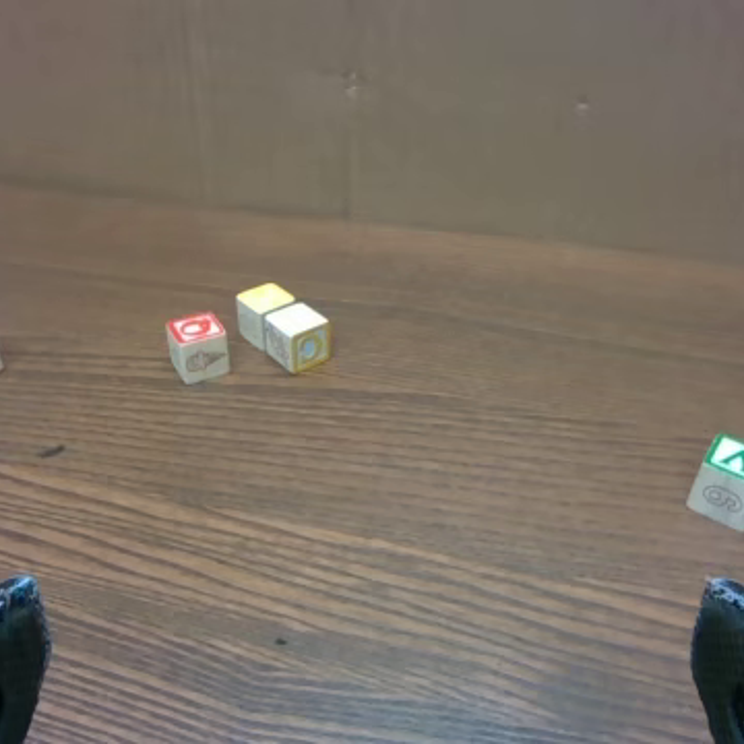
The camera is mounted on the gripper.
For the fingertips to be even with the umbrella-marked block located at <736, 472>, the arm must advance 18.9 centimetres.
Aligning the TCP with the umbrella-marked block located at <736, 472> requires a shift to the right.
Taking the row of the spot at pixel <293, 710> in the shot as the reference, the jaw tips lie above it.
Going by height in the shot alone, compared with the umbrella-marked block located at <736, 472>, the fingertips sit lower.
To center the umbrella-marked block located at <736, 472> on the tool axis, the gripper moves 16.9 centimetres to the right and 10.0 centimetres down.
